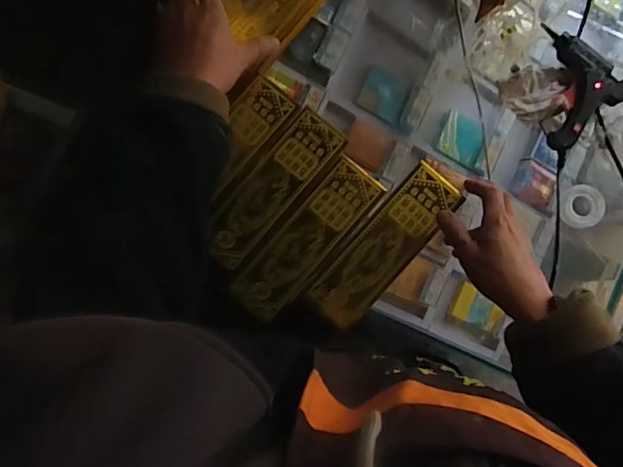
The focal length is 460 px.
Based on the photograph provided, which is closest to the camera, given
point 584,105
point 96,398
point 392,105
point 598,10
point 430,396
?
point 96,398

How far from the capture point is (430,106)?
64.5 cm

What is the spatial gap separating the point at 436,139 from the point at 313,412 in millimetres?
476

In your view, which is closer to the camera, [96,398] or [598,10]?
[96,398]

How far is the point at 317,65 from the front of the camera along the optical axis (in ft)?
1.977

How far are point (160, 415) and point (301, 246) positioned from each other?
0.276 m

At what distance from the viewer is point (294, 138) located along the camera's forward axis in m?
0.501

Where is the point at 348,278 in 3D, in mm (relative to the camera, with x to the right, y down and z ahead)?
(40, 48, 488)

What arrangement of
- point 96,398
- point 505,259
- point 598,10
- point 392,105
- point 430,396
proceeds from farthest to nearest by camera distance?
1. point 598,10
2. point 392,105
3. point 505,259
4. point 430,396
5. point 96,398

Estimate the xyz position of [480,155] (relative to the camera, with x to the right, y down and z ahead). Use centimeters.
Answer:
(24.7, -11.4, 67.6)

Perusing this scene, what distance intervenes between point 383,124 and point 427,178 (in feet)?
0.547

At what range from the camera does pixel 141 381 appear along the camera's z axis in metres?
0.242

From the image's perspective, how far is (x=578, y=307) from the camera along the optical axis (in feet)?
1.226

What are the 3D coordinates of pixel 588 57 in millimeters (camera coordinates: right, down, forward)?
(310, -197, 519)

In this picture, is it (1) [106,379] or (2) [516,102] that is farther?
(2) [516,102]

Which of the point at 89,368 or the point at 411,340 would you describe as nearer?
the point at 89,368

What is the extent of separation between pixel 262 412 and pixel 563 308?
26.6cm

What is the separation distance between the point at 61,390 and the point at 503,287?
35.1 centimetres

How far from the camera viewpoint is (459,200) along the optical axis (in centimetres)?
49.5

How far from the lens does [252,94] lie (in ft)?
1.665

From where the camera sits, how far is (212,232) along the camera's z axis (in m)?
0.488

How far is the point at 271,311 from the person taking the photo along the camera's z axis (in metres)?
0.480

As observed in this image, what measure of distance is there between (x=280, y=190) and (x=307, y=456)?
0.947ft
